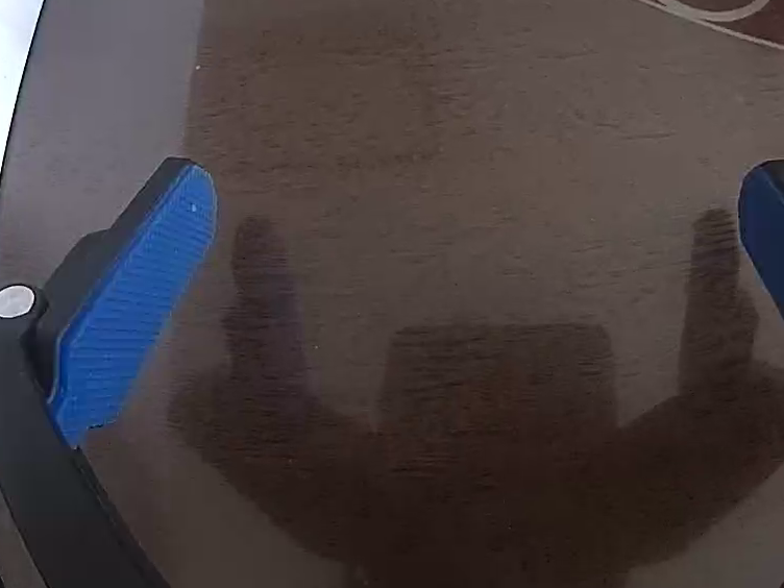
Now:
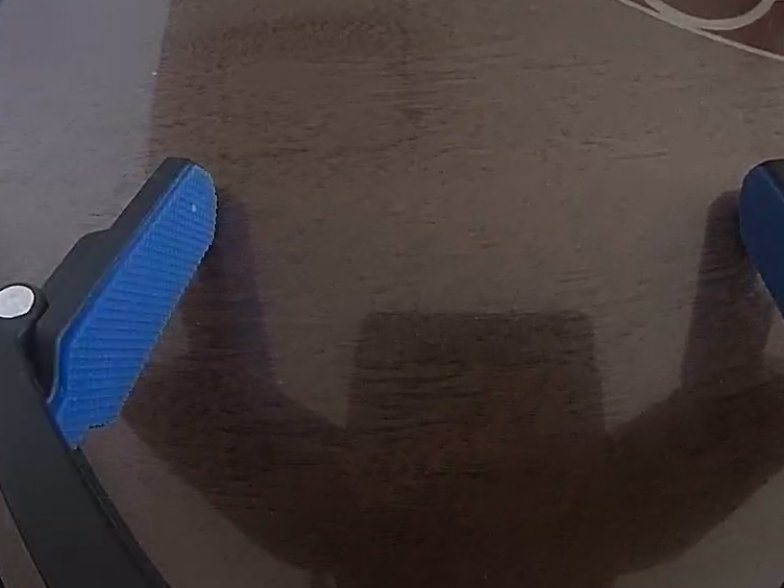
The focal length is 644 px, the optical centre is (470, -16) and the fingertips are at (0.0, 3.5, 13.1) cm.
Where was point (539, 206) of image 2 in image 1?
[554, 184]
